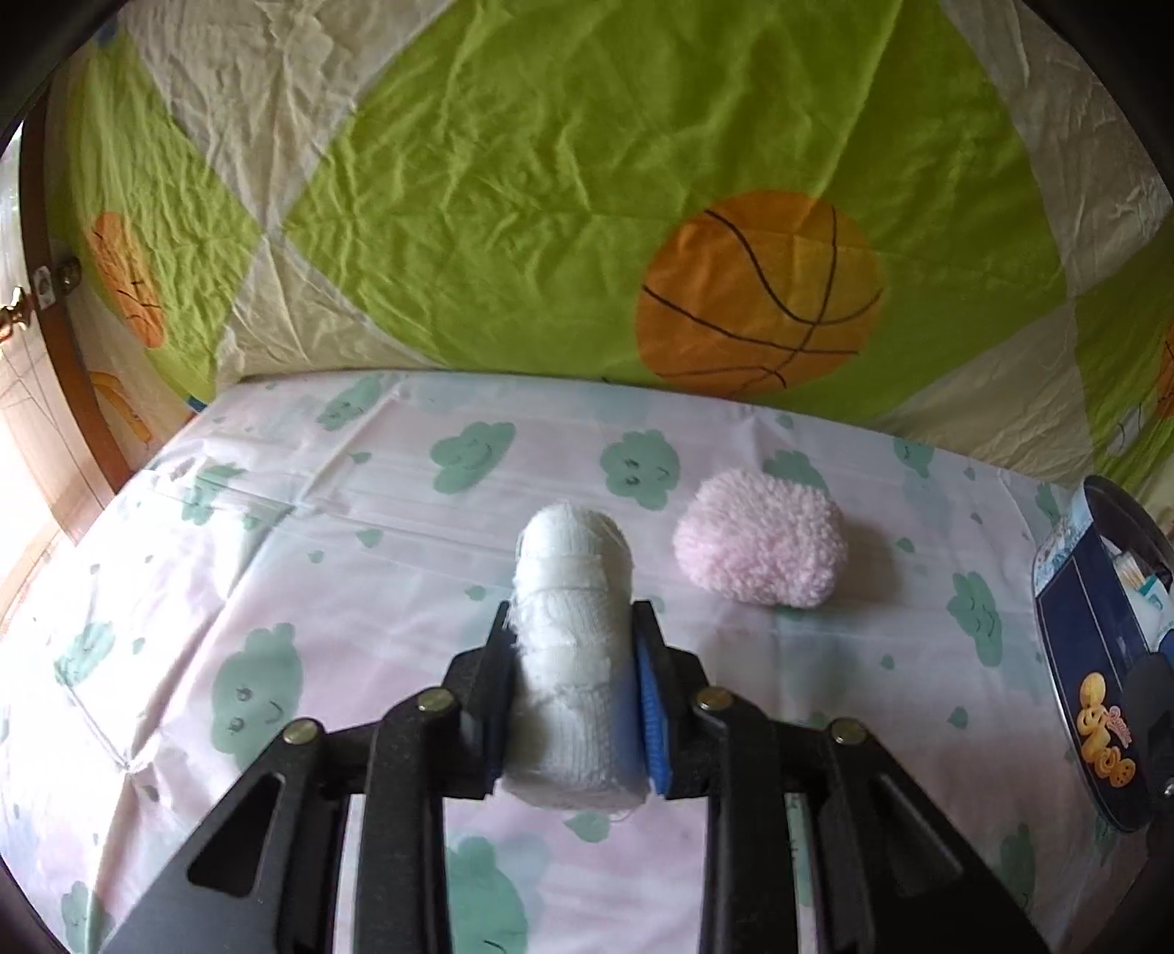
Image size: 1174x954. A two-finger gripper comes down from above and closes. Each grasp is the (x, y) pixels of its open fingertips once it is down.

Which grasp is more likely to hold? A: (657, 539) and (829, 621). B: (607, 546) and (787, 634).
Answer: A

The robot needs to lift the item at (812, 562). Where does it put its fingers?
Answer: [[668, 513], [842, 593]]

